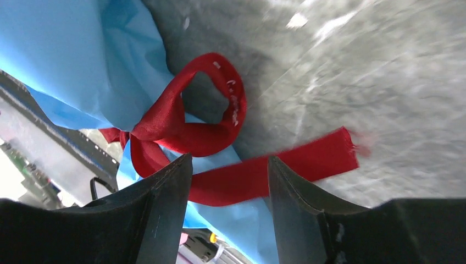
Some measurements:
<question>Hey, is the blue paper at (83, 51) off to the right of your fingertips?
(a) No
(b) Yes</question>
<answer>a</answer>
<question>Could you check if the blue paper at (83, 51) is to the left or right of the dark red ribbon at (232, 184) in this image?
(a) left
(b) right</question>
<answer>a</answer>
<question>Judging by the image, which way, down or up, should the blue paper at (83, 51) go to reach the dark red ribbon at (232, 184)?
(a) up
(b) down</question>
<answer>b</answer>
